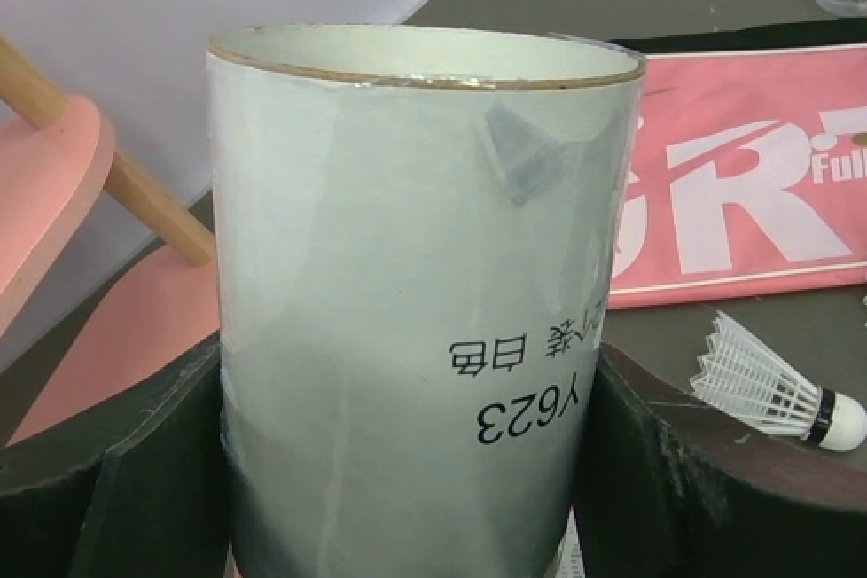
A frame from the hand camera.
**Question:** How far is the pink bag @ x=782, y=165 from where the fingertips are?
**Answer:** about 34.2 cm

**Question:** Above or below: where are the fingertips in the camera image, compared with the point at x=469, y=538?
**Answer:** above

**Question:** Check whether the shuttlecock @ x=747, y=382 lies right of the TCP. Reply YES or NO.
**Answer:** YES

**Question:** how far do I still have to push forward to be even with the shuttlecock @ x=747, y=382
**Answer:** about 8.0 cm

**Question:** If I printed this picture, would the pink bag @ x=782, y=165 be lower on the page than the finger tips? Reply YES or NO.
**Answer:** NO

